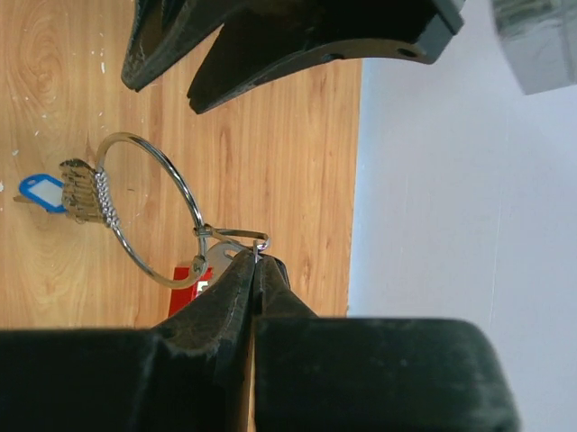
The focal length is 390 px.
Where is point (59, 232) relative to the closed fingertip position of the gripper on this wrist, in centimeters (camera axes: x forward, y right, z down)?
(14.7, -16.8, -0.4)

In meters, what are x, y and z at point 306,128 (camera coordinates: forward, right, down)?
(0.574, 0.027, -0.130)

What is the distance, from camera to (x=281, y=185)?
0.54m

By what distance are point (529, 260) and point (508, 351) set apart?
0.15 meters

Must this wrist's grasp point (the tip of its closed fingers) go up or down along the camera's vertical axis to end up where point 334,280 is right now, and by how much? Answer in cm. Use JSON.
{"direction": "down", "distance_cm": 9.7}

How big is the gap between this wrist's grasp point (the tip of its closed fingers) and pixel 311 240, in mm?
465

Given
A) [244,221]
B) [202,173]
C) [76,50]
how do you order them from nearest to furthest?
1. [76,50]
2. [202,173]
3. [244,221]

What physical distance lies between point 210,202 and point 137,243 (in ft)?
0.33

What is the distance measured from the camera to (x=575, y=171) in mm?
562

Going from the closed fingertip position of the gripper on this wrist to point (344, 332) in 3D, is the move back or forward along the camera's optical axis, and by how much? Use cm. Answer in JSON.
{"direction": "back", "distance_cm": 11.5}

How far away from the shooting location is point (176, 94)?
1.236 feet

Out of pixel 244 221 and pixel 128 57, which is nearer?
pixel 128 57

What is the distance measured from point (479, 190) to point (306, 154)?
28.6cm

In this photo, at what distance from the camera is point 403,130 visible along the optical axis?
69.1 cm

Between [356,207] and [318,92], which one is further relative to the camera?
[356,207]

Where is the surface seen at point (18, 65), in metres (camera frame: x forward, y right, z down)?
(0.263, -0.191, -0.107)

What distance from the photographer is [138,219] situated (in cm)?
35.4

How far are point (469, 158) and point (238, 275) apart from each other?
0.61 meters

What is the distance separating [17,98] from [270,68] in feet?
0.69

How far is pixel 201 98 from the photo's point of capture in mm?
191

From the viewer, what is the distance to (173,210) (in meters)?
0.39

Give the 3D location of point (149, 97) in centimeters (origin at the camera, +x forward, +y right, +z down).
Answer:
(35.3, -13.0, -11.0)

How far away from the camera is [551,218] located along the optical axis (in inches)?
22.81

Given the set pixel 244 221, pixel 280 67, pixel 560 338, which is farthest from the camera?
pixel 560 338

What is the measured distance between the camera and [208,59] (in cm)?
18.9

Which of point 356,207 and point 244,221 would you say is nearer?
point 244,221

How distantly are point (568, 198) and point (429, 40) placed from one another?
1.839 feet
